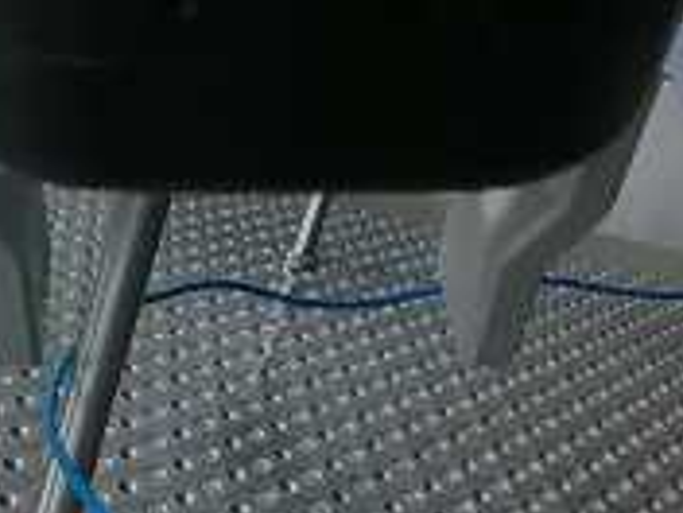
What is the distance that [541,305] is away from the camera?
669 mm

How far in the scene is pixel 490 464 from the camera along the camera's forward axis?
494 mm

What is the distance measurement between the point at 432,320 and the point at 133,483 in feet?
0.791

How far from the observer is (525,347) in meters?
0.611

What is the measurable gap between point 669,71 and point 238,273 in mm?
774

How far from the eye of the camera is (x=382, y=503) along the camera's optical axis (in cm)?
44.2

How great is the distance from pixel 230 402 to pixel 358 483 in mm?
61

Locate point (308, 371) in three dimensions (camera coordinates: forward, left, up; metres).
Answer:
(0.515, 0.014, -0.050)

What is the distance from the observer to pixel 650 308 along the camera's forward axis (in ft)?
2.357

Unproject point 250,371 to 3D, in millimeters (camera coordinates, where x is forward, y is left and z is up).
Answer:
(498, 38, -48)

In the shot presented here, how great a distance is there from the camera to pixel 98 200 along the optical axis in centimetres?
60.9

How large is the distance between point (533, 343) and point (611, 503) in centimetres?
13.3

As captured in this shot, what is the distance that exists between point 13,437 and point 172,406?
2.86 inches

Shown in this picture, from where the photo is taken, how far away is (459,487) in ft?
1.539

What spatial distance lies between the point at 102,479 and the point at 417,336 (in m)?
0.225

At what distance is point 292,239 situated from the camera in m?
0.649

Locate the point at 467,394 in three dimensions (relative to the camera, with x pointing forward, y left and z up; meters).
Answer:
(0.543, -0.056, -0.062)

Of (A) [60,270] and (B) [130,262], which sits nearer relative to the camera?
(B) [130,262]

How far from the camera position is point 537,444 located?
0.520m
